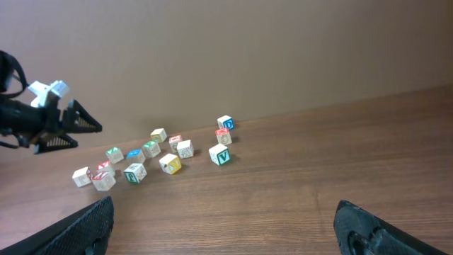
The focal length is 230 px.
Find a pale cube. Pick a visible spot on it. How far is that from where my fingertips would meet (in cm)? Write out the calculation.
Where the fingertips would meet: at (223, 211), depth: about 9.5 cm
Pale cube: at (136, 173), depth: about 46.8 cm
Ahead = object depth - fingertip depth = 46.8 - 9.5 = 37.3 cm
Right of the fingertips: about -18.0 cm
Down from the fingertips: about 6.0 cm
Straight-line distance = sqrt(ahead^2 + right^2 + down^2) = sqrt(37.3^2 + (-18.0)^2 + 6.0^2) = 41.8 cm
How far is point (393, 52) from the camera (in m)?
0.498
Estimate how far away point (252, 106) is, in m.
0.598
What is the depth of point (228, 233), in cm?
30.4
